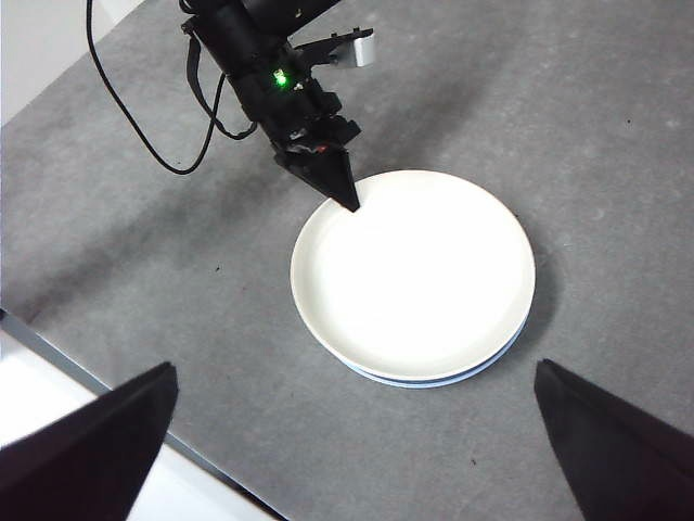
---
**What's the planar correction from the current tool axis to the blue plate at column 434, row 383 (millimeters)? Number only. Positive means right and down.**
[63, 164]

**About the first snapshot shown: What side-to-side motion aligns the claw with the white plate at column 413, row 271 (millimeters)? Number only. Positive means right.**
53

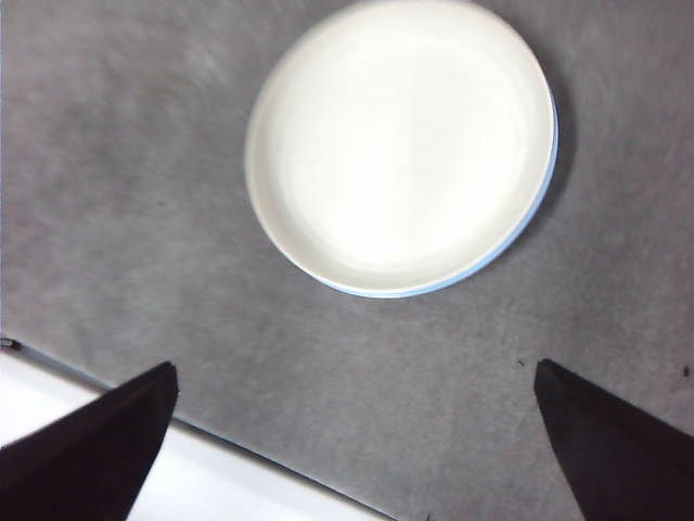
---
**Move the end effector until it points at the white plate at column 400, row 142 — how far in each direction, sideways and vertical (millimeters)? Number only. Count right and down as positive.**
[31, -24]

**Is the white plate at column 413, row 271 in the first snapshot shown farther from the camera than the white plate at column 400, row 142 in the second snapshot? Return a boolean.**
true

